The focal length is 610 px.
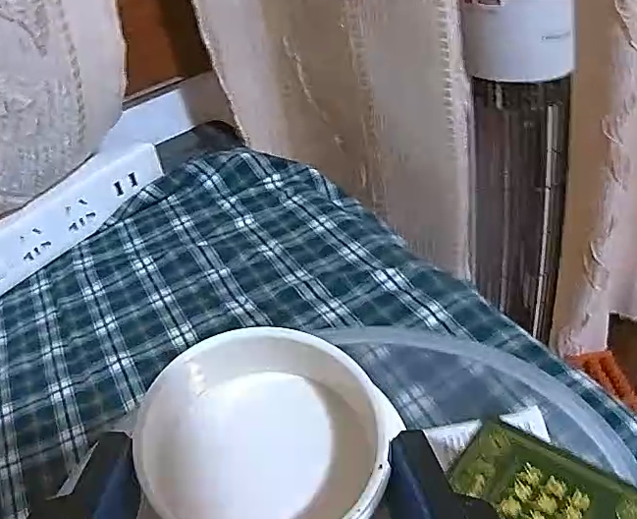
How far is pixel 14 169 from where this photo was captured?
36.3 cm

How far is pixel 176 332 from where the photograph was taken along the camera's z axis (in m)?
0.34

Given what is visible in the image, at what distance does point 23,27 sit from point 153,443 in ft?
1.02

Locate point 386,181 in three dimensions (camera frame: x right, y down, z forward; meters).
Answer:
(0.062, -0.071, 0.551)

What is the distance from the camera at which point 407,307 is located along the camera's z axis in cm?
31.7

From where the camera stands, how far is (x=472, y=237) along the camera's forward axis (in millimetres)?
597

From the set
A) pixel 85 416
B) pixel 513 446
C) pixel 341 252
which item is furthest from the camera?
pixel 341 252

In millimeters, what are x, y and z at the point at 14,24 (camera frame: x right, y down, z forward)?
(-182, -147, 317)

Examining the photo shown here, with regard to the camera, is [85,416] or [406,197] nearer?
[85,416]

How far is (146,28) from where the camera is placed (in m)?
0.50

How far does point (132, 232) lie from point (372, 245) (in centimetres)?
18.3

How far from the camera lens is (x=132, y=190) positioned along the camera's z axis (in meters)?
0.46

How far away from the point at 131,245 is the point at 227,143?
0.16 m

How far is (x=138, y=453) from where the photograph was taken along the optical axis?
110mm

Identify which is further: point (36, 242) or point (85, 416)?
point (36, 242)

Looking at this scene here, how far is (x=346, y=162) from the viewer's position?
56.7cm

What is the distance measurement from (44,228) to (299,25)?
276 mm
